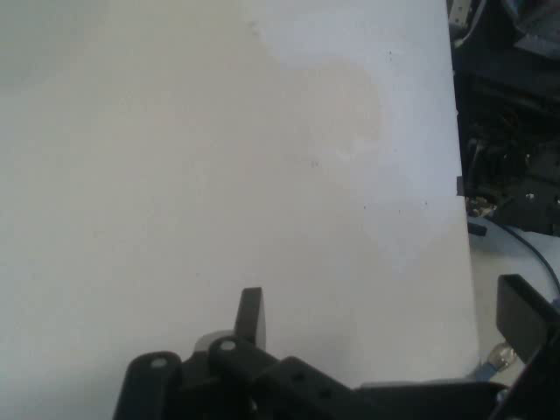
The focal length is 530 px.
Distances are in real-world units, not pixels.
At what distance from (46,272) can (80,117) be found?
0.100 m

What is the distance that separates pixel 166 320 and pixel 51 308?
71 millimetres

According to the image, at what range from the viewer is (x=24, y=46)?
0.339 m

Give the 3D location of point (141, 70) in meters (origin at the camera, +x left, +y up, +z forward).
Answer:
(0.090, 0.090, 0.345)

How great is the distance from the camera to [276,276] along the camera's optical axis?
0.347 meters

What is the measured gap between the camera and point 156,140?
0.344 metres

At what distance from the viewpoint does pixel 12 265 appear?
0.332 m

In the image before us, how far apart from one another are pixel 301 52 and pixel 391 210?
122 millimetres

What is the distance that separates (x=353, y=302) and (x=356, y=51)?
17.0 centimetres

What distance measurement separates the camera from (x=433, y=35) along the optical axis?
1.207ft

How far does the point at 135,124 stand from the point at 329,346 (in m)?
0.192

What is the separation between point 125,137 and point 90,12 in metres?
0.084

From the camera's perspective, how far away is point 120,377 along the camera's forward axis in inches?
13.16

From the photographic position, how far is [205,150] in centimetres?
34.7

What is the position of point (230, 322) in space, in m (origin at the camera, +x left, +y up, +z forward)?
(0.032, -0.073, 0.343)

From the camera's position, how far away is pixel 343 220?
0.353 m

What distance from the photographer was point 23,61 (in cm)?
33.8

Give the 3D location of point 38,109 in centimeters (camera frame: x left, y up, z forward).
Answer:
(15.3, 6.3, 33.8)
